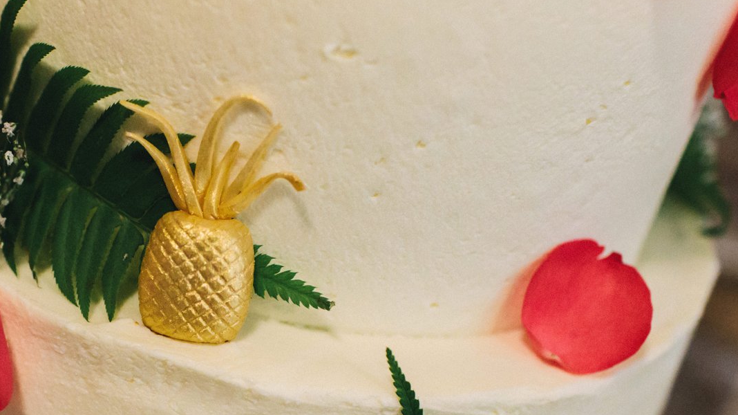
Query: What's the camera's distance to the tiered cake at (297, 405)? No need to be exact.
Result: 312mm
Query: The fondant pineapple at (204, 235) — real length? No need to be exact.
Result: 62mm
